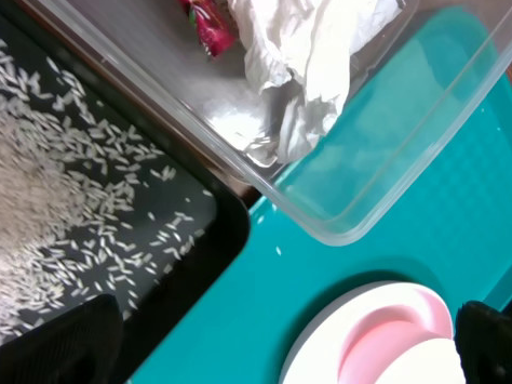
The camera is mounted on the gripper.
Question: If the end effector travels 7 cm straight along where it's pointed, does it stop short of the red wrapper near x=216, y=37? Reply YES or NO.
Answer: YES

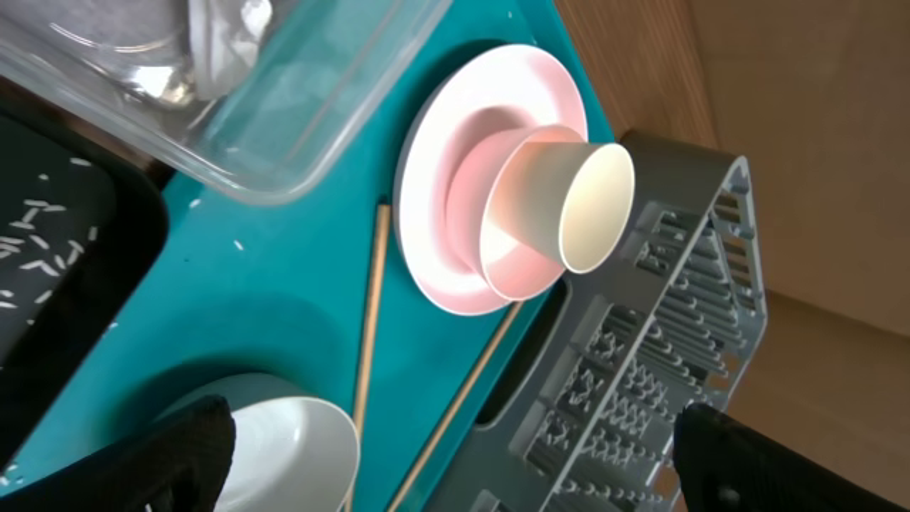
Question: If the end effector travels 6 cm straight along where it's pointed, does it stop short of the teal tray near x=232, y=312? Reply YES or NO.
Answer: YES

